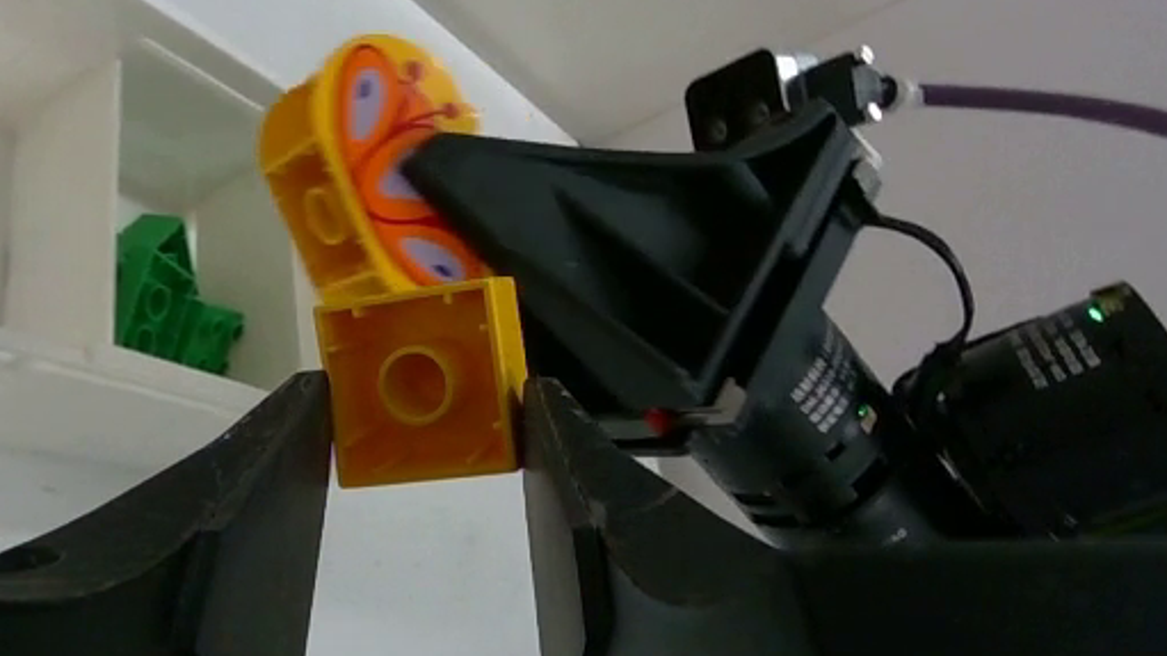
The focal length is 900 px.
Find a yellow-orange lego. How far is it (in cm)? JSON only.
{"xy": [428, 364], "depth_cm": 14.4}
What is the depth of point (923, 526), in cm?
25.2
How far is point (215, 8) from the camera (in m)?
0.494
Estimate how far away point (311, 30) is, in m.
0.573
